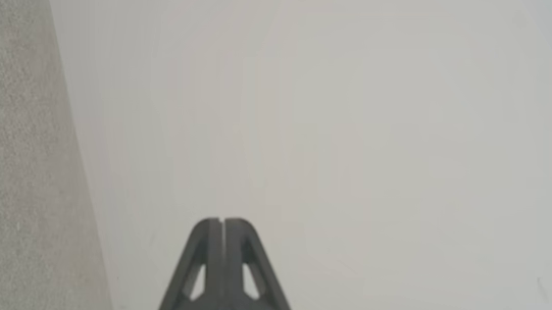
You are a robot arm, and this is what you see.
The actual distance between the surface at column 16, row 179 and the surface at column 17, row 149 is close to 2 centimeters.
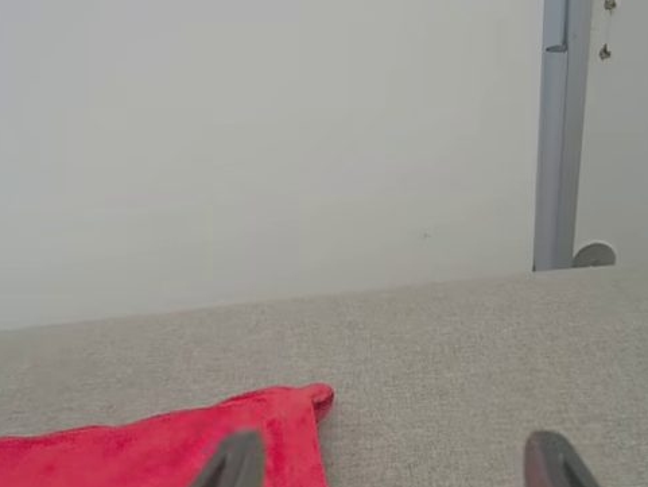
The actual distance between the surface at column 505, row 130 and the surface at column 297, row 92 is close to 17 centimeters.
